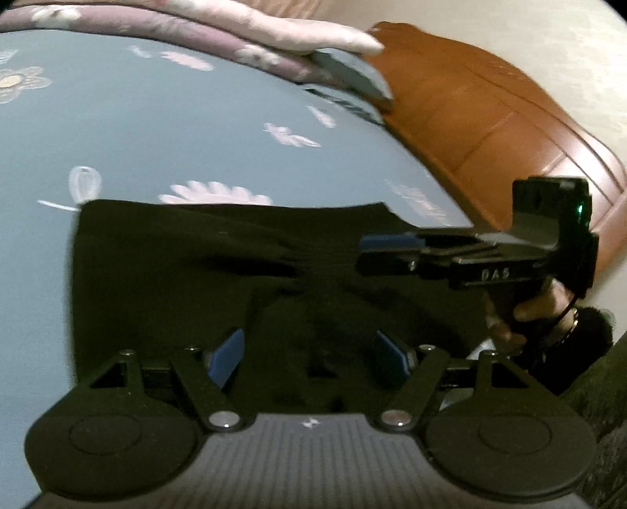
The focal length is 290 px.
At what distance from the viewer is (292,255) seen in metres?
0.235

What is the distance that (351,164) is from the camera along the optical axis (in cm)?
58.8

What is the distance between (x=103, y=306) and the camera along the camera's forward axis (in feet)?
0.457

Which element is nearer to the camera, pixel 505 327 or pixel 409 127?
pixel 505 327

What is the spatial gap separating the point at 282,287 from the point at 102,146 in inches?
9.99

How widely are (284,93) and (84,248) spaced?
0.788m

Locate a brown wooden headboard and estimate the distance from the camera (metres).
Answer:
(489, 118), 0.868 metres

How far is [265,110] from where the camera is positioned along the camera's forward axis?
0.556 metres

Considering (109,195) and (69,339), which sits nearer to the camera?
(69,339)

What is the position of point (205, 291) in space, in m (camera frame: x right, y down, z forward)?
(-0.070, 0.018, 0.187)

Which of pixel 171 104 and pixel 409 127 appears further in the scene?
pixel 409 127

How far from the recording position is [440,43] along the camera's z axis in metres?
1.052

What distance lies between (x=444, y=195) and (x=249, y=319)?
951mm

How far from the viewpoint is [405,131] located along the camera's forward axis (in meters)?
1.133

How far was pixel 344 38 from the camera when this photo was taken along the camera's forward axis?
86.0 cm

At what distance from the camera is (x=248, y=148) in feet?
1.315

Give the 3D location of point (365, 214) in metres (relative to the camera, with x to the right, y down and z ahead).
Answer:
(0.080, -0.071, 0.409)

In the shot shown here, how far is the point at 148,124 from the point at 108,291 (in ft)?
0.891
